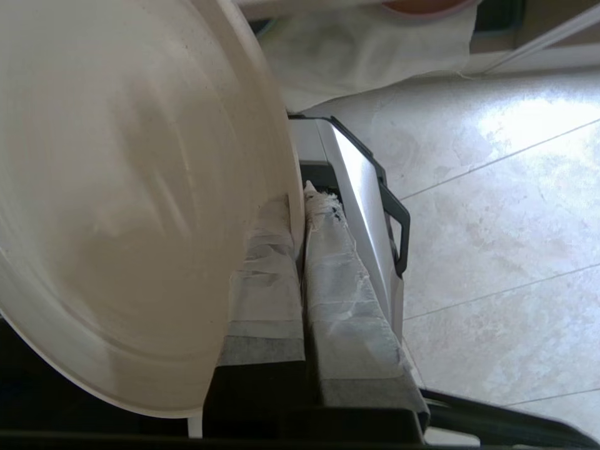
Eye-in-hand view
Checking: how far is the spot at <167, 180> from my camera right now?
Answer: 0.177 m
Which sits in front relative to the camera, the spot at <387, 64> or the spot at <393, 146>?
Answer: the spot at <387, 64>
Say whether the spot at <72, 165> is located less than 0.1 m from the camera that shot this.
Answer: no
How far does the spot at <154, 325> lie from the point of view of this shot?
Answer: 0.188 m
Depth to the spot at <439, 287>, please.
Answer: 1.147 m
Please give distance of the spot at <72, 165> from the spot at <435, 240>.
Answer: 1.036 m
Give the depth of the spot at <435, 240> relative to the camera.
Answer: 1.107 m
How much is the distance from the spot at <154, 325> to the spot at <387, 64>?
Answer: 0.575 m
